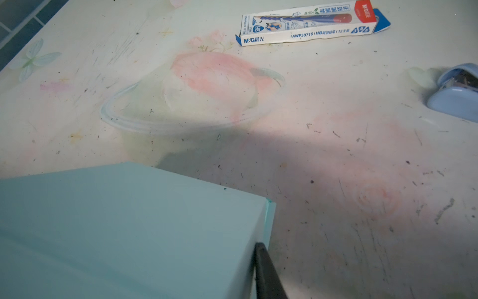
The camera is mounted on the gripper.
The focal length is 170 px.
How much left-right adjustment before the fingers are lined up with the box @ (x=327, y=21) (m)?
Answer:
right: 0.121
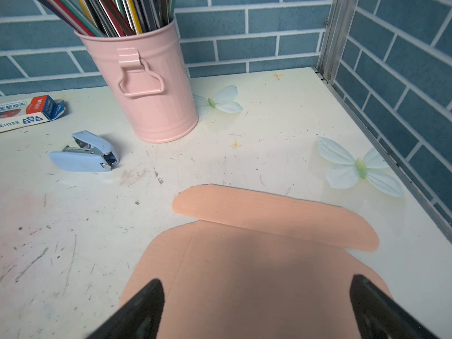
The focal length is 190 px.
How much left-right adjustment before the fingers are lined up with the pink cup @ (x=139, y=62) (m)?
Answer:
left: 0.108
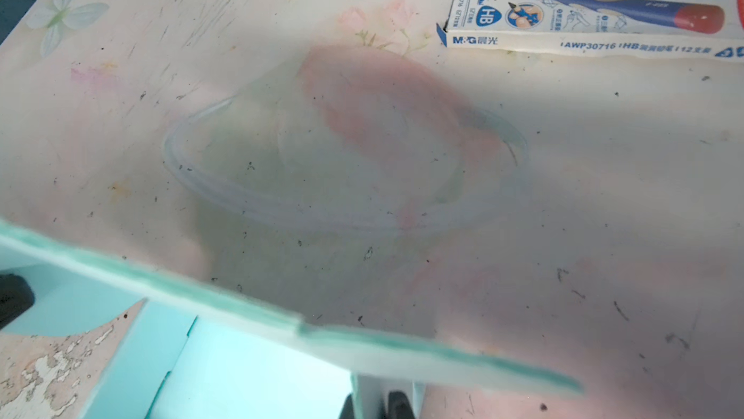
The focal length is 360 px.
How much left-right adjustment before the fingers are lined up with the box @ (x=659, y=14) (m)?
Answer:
right: 0.173
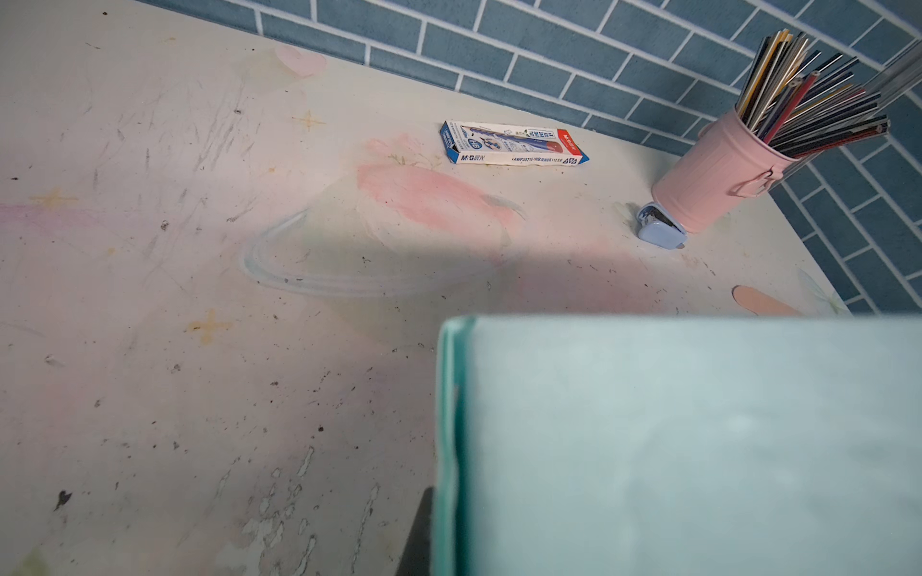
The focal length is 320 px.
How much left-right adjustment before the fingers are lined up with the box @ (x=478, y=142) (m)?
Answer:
right: 0.039
